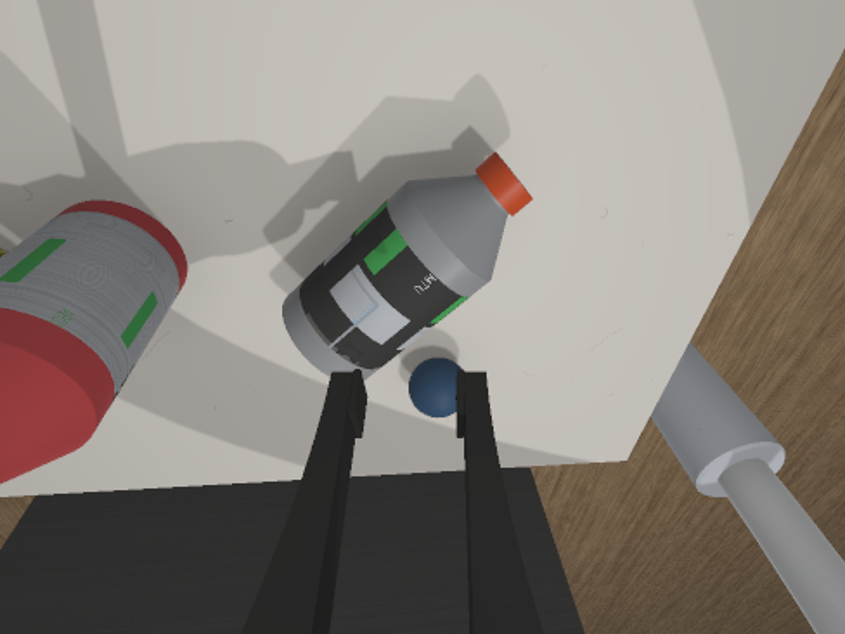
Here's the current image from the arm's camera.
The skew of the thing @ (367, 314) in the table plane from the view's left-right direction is 43 deg.
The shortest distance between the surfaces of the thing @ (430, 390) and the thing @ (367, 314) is 37 millimeters.
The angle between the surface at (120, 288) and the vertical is 0 deg.
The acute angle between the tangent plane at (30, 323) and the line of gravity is 0 deg.
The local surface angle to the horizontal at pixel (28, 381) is 57 deg.
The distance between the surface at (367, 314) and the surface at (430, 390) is 97 millimeters.
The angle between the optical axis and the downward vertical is 36 deg.
